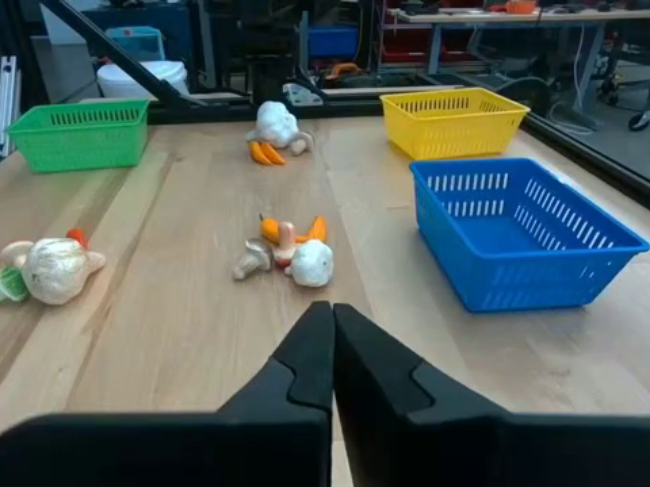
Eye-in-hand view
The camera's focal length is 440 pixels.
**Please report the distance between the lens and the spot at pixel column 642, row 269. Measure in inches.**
Roughly 14 inches.

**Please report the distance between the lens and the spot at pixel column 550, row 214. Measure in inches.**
Roughly 15 inches.

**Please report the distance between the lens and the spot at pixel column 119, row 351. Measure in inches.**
Roughly 11 inches.

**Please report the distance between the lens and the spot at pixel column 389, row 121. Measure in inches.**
Roughly 23 inches.

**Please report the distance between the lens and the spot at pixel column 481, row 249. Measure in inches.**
Roughly 15 inches.

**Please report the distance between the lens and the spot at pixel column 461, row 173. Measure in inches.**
Roughly 16 inches.

